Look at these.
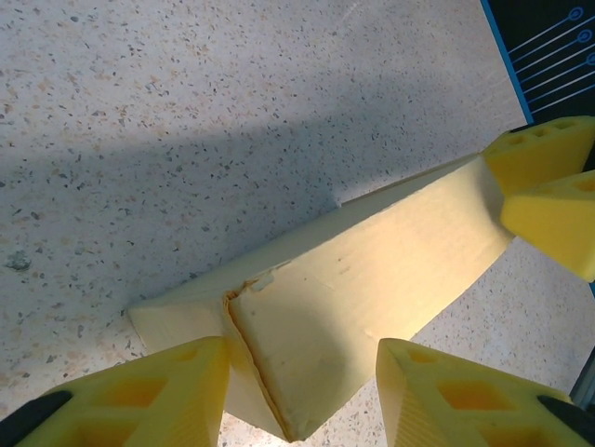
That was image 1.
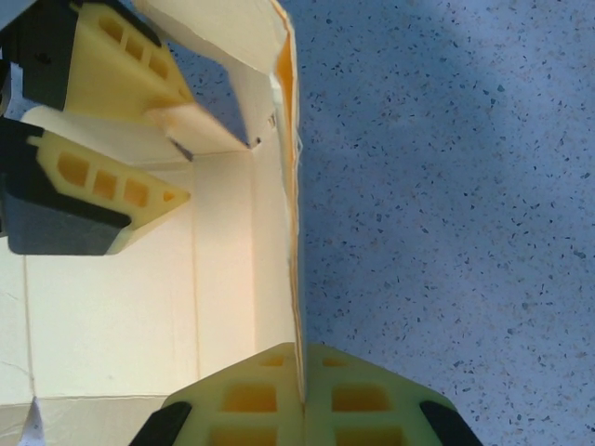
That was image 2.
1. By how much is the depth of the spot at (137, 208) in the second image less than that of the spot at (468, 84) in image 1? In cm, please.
32.2 cm
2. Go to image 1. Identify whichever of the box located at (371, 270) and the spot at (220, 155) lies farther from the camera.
The spot at (220, 155)
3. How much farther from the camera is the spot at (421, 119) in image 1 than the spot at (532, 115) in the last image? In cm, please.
15.0 cm
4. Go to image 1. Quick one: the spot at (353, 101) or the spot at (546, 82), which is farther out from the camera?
The spot at (546, 82)
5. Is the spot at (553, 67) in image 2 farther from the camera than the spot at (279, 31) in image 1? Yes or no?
No
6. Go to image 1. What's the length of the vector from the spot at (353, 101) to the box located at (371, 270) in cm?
22.5 cm
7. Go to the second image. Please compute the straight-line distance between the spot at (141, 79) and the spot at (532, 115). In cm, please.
21.5 cm
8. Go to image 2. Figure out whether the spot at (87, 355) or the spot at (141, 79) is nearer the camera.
The spot at (141, 79)
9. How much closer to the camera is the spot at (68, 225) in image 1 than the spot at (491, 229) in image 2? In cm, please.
5.7 cm
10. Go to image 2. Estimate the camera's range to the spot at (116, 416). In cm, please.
21.5 cm
